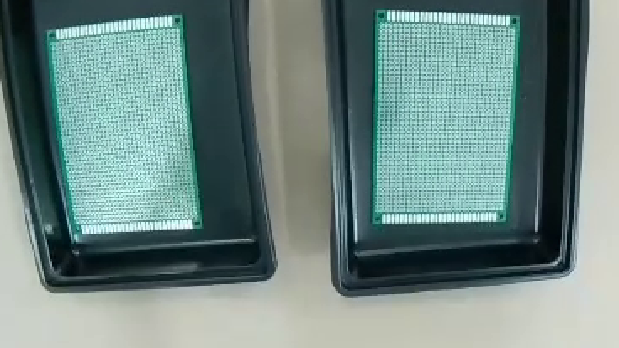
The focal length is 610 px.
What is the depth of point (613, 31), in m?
0.32
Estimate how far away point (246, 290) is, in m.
0.36
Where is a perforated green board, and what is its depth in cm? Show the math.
Location: (444, 64)
Edge pixels: (444, 221), (447, 13)
Apparent size = √((447 - 444)² + (221 - 13)²) = 208 px
Real size ≈ 11.8 cm
Depth = focal length · real size / apparent size = 610 · 11.8 / 208 = 34.6 cm
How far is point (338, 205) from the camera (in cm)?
31.8
